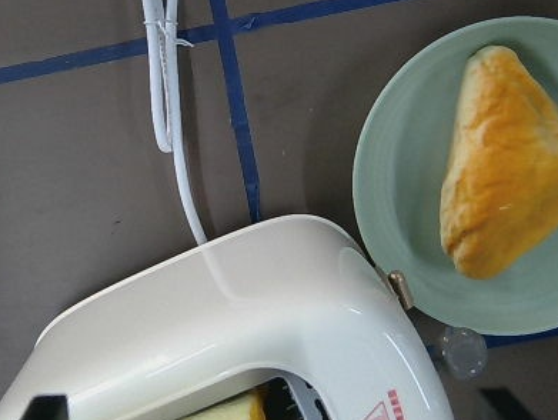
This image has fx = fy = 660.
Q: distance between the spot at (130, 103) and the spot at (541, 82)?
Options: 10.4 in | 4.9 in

10.4 in

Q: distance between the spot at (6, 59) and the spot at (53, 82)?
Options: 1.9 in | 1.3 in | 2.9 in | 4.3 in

1.3 in

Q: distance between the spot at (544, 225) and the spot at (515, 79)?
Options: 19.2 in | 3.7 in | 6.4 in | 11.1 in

3.7 in

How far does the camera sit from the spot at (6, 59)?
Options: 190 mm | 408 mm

408 mm

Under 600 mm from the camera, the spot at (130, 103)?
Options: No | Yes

Yes

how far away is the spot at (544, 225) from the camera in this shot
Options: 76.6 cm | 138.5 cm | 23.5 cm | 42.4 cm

42.4 cm

